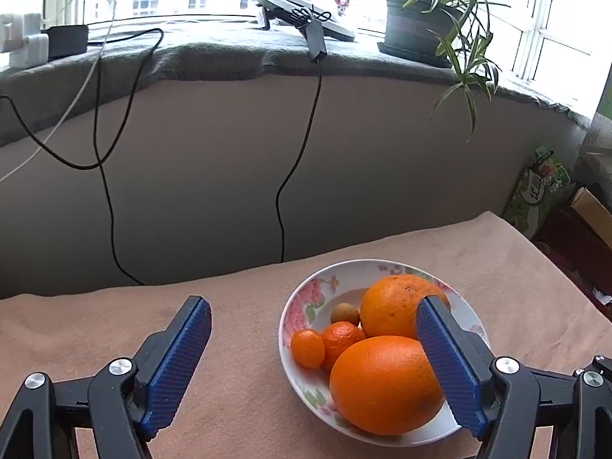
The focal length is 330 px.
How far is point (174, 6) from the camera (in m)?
0.87
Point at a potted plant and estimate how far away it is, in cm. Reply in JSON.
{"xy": [426, 19], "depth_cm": 45.0}
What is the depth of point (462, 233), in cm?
42.6
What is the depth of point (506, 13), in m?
1.34
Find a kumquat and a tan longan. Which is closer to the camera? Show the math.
Kumquat: pixel (308, 348), depth ≈ 21.3 cm
Tan longan: pixel (345, 313), depth ≈ 25.8 cm
Comparison: 21.3 < 25.8
Closer: kumquat
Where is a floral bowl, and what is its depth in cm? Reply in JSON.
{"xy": [298, 316], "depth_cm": 25.3}
